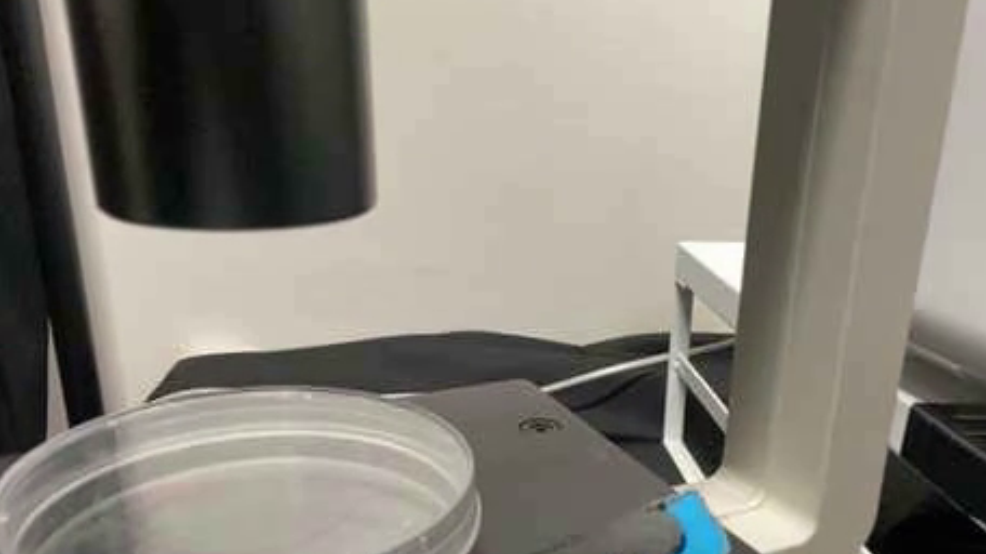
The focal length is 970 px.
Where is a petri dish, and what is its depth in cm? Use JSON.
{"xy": [236, 522], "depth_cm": 18.2}
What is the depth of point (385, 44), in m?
0.844
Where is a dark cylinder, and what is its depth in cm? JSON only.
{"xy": [228, 70], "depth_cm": 13.8}
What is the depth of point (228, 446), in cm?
20.5
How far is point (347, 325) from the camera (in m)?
0.933
